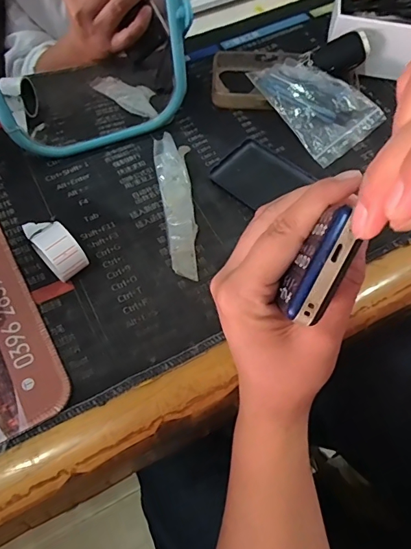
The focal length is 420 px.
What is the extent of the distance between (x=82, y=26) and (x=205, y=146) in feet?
0.75

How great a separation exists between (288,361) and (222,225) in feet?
0.47

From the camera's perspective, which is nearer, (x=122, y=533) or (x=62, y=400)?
(x=62, y=400)

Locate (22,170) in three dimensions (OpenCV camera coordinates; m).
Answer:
(-0.154, -0.087, 0.355)

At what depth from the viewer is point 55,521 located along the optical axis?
0.88 m

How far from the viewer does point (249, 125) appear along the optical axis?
377mm

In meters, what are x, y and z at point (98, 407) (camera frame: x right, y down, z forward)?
(-0.068, 0.084, 0.268)

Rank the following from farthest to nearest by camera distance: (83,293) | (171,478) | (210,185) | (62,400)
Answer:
1. (171,478)
2. (210,185)
3. (83,293)
4. (62,400)

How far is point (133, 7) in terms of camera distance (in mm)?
441

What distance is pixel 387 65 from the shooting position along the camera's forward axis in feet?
1.28

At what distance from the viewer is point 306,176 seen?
0.35 m

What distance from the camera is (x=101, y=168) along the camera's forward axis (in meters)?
0.36

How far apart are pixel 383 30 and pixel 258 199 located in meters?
0.19

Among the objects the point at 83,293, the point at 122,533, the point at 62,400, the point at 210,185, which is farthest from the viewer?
the point at 122,533

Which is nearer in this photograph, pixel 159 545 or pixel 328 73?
pixel 328 73

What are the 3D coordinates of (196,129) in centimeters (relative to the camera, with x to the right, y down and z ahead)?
(-0.8, -12.9, 37.6)

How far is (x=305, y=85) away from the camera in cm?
36.4

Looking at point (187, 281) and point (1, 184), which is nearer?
point (187, 281)

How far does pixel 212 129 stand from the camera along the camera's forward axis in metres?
0.38

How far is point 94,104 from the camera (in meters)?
0.42

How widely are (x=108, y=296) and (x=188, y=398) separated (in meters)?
0.09

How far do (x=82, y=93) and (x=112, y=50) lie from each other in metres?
0.07

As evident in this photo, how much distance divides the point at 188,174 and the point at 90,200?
0.08 metres
